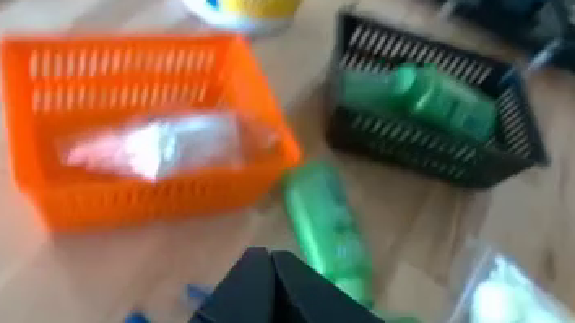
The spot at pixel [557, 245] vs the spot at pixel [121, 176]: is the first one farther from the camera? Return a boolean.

True

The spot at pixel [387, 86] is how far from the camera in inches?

15.8 inches

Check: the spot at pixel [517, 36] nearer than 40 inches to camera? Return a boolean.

True

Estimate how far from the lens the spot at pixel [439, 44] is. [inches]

17.0 inches

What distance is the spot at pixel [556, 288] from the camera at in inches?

14.9 inches

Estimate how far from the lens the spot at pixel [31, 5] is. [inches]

15.2 inches

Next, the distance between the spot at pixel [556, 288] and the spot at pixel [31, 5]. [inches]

16.9 inches

